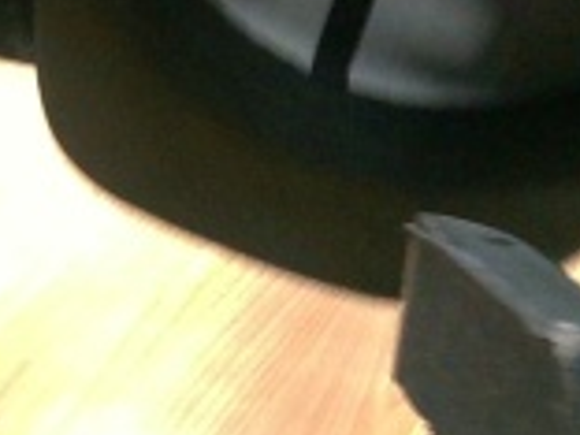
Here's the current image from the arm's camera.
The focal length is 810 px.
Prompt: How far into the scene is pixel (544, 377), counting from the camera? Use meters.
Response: Pixel (544, 377) sits about 0.080 m away.

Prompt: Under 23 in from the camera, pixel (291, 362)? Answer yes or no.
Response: yes

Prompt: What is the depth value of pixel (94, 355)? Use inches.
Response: Maybe 15.0 in.

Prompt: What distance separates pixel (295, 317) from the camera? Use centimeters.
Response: The camera is 41.8 cm from pixel (295, 317).

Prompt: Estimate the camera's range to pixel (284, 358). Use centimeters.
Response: Maybe 39.2 cm.

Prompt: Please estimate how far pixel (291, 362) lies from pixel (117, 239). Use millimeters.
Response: Best guess: 139 mm.

